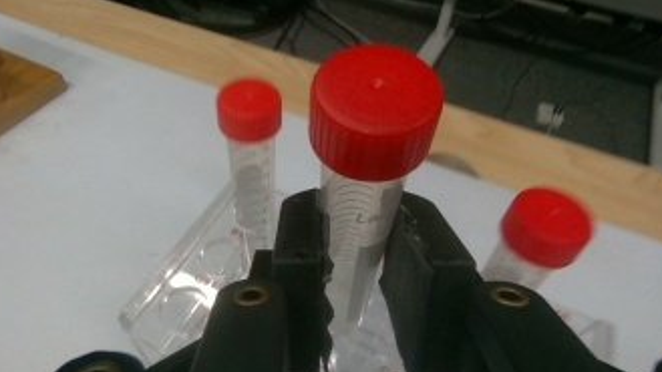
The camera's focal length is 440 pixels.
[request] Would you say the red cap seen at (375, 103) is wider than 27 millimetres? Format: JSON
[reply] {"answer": false}
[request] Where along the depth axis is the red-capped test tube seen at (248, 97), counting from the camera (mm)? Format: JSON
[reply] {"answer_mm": 137}
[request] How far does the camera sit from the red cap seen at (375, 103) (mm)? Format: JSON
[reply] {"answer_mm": 54}
